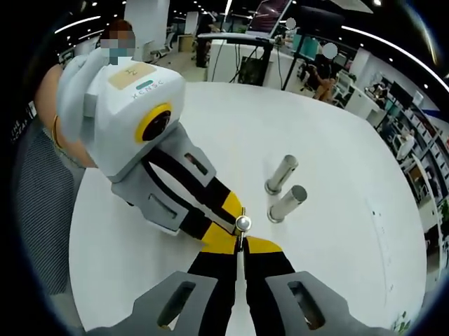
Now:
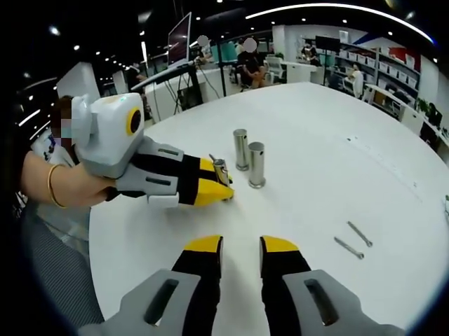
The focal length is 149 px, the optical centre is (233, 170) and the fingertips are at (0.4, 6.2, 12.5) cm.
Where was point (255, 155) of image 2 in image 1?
[293, 201]
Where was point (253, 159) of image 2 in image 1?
[288, 201]
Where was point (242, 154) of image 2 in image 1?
[279, 179]
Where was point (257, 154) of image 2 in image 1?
[295, 202]
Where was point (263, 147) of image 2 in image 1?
[305, 197]
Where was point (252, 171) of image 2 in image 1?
[279, 205]
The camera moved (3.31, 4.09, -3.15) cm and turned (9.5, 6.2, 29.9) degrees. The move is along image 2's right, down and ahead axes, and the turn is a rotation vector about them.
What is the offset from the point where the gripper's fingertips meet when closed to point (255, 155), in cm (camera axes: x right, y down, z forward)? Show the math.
In image 1: (293, 201)
Lens distortion: small
With the camera's turn undone = (293, 201) rotated by (-9.5, -6.2, -29.9) degrees = (291, 195)
Disparity in y = 195 - 155 = 40 px
Pixels from centre = 195 - 170 = 25 px
Depth = (focal length * move down - pixels from centre * move ahead) / disparity = (149 * 4.09 - 25 * (-3.15)) / 40 = (609.41 - (-78.75)) / 40 = 688.16 / 40 = 17.2 cm
Right of the camera = (x - centre x) * depth / focal length = (255 - 233) * 17.2 / 149 = 2.5 cm
Down from the camera = (y - centre y) * depth / focal length = (155 - 170) * 17.2 / 149 = -1.7 cm
From the fingertips = (right, down, depth) - fingertips = (2.5, -1.7, 17.2) - (0.4, 6.2, 12.5) = (2.1, -7.9, 4.7) cm
If I closed now, would that point be between the fingertips? no
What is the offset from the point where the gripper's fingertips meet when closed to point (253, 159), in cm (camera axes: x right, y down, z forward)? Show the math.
In image 1: (288, 201)
Lens distortion: small
With the camera's turn undone = (288, 201) rotated by (-9.5, -6.2, -29.9) degrees = (287, 197)
Disparity in y = 197 - 159 = 38 px
Pixels from centre = 197 - 170 = 27 px
Depth = (focal length * move down - pixels from centre * move ahead) / disparity = (149 * 4.09 - 27 * (-3.15)) / 38 = (609.41 - (-85.05)) / 38 = 694.46 / 38 = 18.3 cm
Right of the camera = (x - centre x) * depth / focal length = (253 - 233) * 18.3 / 149 = 2.5 cm
Down from the camera = (y - centre y) * depth / focal length = (159 - 170) * 18.3 / 149 = -1.4 cm
From the fingertips = (right, down, depth) - fingertips = (2.5, -1.4, 18.3) - (0.4, 6.2, 12.5) = (2.1, -7.6, 5.8) cm
If I closed now, would that point be between the fingertips? no
